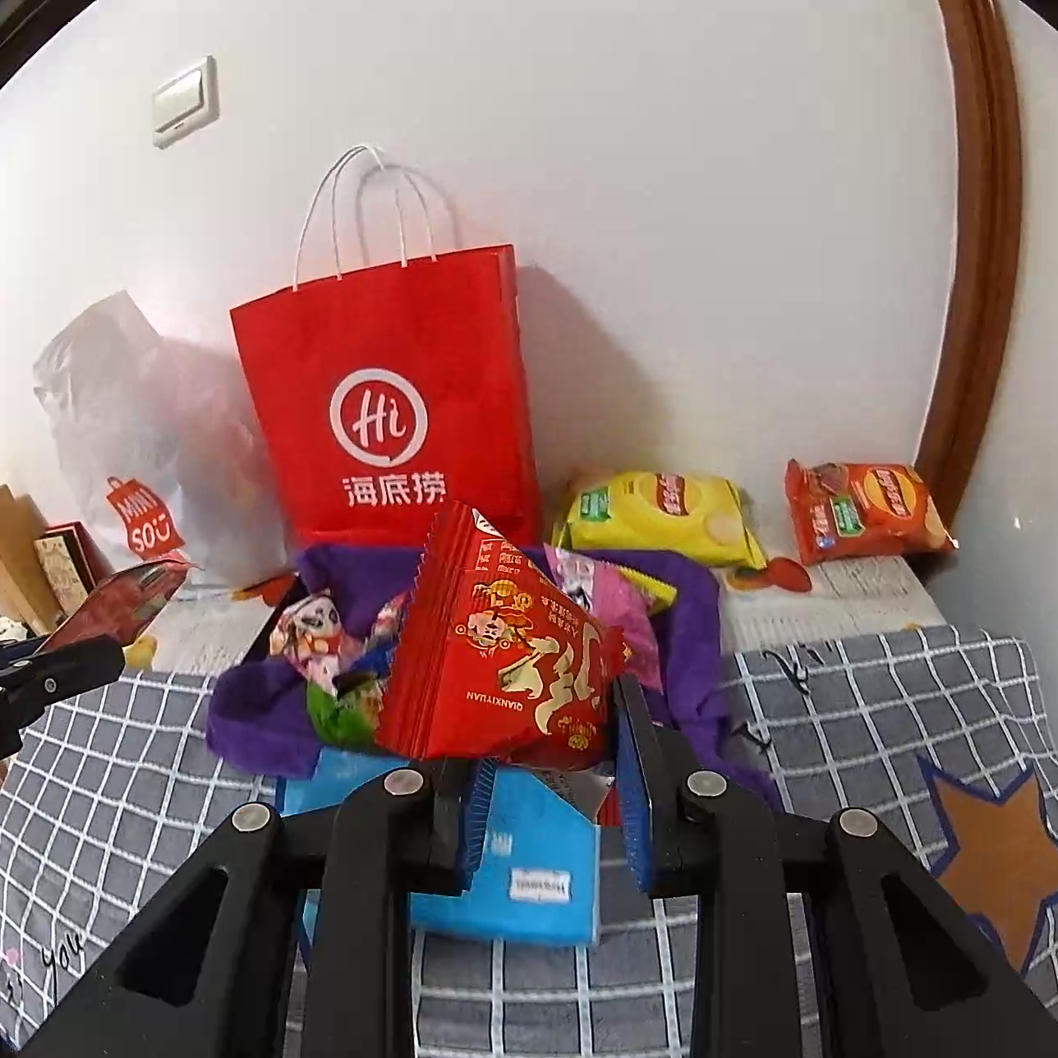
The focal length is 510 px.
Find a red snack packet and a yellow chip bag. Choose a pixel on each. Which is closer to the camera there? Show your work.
Red snack packet: pixel (502, 668), depth ≈ 8.9 cm
Yellow chip bag: pixel (666, 512), depth ≈ 44.7 cm
Comparison: 8.9 < 44.7
Answer: red snack packet
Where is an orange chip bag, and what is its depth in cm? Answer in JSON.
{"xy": [848, 508], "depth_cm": 44.0}
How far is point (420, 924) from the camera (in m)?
0.18
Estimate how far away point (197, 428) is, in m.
0.37
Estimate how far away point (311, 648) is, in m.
0.32
